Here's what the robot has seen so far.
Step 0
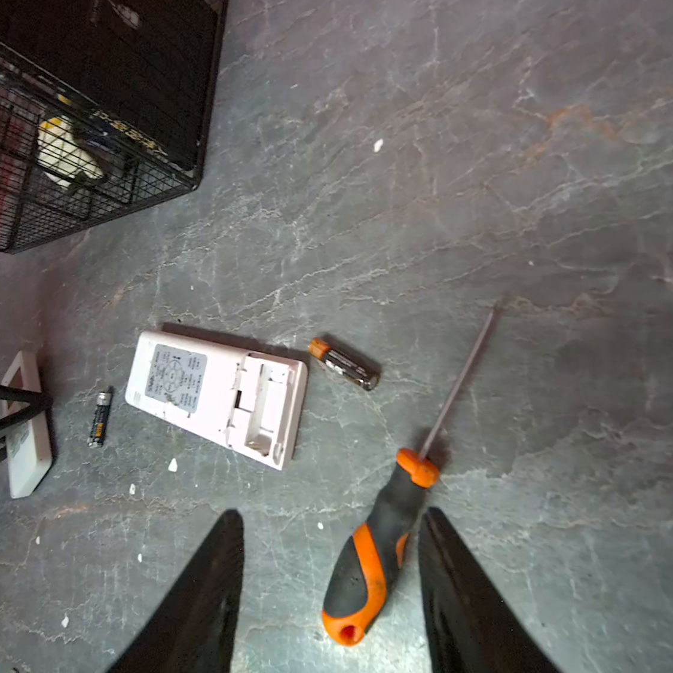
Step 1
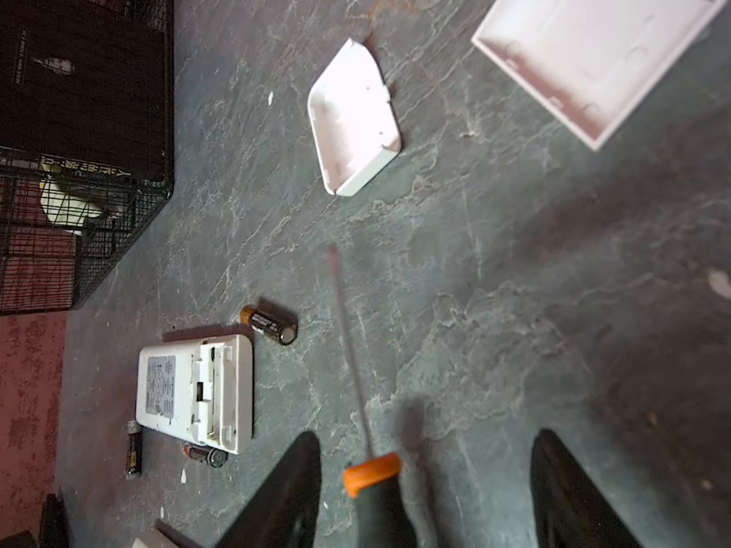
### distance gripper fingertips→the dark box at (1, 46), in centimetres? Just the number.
40.1

